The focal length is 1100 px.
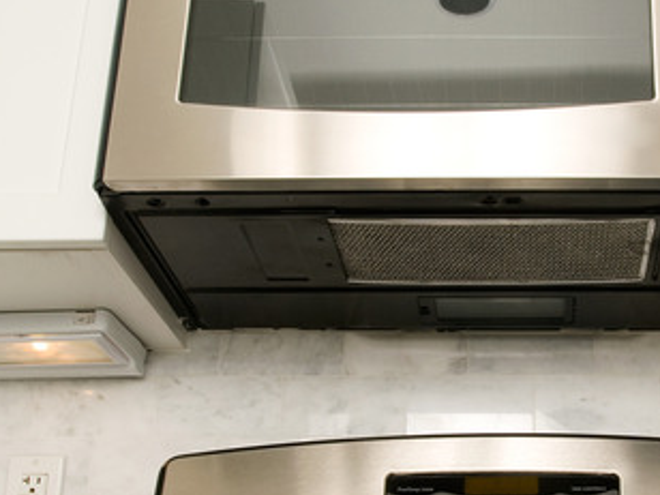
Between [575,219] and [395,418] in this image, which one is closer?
[575,219]

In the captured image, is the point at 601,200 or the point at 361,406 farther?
the point at 361,406

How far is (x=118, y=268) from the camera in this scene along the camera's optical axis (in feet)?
4.43

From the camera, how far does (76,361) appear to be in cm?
155

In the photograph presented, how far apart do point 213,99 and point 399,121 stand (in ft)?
0.69

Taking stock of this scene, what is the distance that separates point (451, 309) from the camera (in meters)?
1.45

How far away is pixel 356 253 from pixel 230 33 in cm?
29

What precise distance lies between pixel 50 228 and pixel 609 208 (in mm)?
615

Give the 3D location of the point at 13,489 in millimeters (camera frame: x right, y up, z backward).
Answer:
(-420, -329, -1553)

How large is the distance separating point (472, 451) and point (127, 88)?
559 millimetres

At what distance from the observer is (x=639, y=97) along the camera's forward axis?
1180 millimetres

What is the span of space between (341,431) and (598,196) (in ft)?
1.73

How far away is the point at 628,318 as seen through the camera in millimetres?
1437

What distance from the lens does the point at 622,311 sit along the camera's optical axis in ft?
4.65

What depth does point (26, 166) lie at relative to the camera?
1.31 m

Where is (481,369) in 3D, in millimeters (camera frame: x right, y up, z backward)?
(207, -168, -1501)

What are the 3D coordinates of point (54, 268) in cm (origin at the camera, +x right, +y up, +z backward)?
(-32, -3, -136)

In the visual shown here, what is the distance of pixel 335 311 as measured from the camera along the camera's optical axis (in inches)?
58.7

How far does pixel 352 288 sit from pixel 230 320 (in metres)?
0.20

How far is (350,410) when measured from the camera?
1510 millimetres

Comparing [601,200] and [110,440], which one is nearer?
[601,200]
